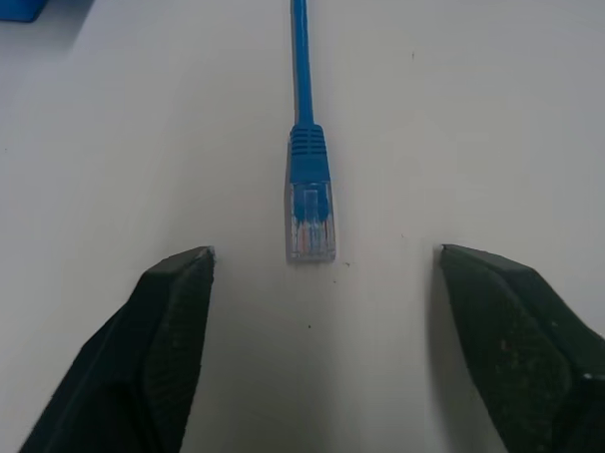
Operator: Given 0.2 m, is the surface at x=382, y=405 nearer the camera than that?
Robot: Yep.
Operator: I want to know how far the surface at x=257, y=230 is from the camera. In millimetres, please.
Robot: 106 mm.
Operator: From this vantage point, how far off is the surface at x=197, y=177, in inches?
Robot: 4.5 in.
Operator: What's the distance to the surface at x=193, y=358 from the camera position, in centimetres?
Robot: 7.9 cm.
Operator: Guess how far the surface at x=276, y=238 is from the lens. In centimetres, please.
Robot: 10.6 cm.
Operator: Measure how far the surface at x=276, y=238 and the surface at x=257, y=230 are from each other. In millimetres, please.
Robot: 6 mm.
